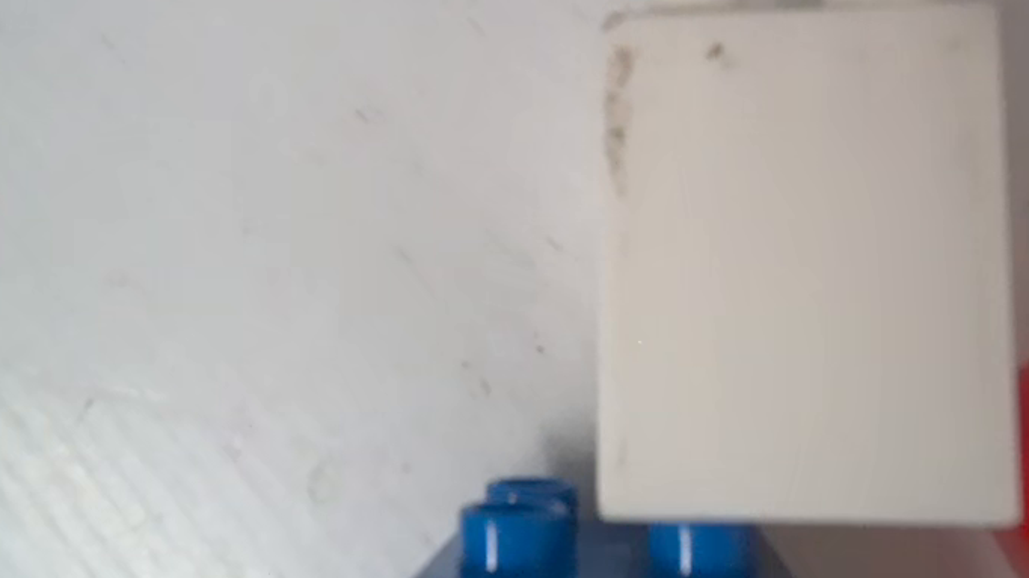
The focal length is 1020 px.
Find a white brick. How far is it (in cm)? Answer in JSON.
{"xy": [809, 257], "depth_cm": 8.6}
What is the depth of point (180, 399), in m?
0.115
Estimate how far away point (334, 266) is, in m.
0.114
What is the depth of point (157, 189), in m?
0.117
